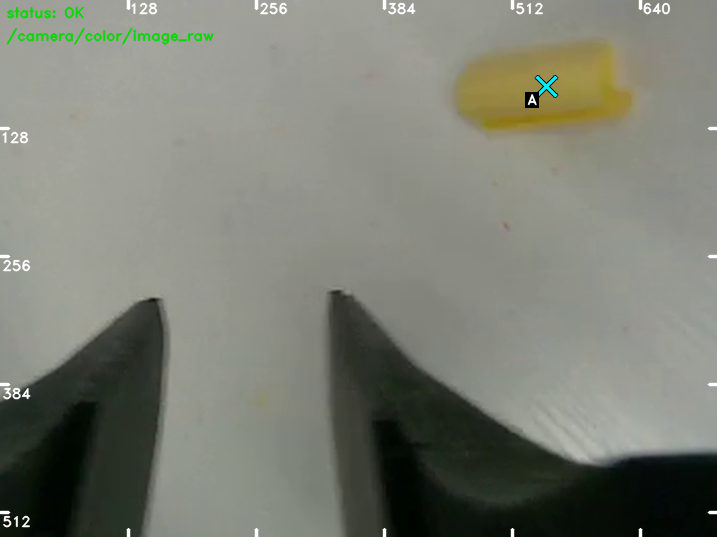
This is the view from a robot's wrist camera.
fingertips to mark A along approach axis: 8.3 cm.
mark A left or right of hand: Right.
